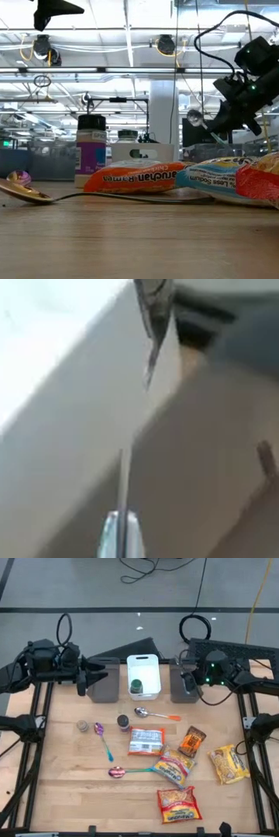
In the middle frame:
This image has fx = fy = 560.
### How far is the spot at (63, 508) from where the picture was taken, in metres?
0.244 m, roughly.

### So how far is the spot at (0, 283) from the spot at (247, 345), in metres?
0.183 m

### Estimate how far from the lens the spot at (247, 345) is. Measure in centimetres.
Estimated at 18.8 cm.

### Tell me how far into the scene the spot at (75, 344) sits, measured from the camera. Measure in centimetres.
I'd say 20.6 cm.

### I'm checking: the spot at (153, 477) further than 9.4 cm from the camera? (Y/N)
Y

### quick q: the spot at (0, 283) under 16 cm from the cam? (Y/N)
N

